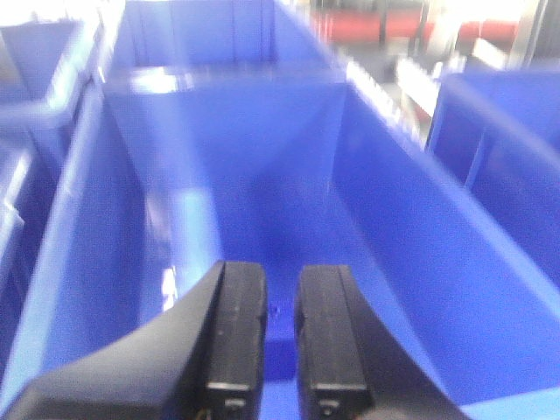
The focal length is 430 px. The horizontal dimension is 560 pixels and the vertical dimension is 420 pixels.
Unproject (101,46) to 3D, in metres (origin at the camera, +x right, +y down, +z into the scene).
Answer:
(-0.256, -0.220, 0.661)

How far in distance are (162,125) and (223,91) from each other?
0.095 m

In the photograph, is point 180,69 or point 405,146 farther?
point 180,69

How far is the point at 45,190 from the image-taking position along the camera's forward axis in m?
0.450

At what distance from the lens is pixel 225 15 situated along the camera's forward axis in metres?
1.000

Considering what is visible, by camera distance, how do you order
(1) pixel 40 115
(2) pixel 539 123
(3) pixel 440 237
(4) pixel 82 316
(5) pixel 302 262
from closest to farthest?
(4) pixel 82 316
(3) pixel 440 237
(1) pixel 40 115
(5) pixel 302 262
(2) pixel 539 123

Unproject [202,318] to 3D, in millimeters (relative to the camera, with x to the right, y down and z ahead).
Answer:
(-14, 26, 90)

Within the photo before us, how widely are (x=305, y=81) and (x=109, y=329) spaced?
393mm

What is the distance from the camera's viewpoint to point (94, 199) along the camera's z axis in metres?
0.405

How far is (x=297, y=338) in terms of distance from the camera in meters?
0.093

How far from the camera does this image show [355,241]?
582mm

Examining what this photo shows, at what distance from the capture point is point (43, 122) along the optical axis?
452 millimetres

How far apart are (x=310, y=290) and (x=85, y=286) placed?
0.941 feet

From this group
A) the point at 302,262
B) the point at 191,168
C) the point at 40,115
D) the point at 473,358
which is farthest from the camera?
the point at 191,168

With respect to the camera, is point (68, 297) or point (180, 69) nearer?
point (68, 297)

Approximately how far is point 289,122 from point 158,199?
0.731 feet

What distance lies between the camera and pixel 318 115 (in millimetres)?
623

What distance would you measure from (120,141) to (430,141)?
0.442 metres

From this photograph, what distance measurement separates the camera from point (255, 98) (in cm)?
59.1

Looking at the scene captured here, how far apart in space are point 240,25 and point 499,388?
2.966ft

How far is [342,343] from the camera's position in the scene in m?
0.083

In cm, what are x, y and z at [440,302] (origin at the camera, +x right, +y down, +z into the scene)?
(16.3, 10.5, 41.4)

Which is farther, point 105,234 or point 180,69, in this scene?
point 180,69
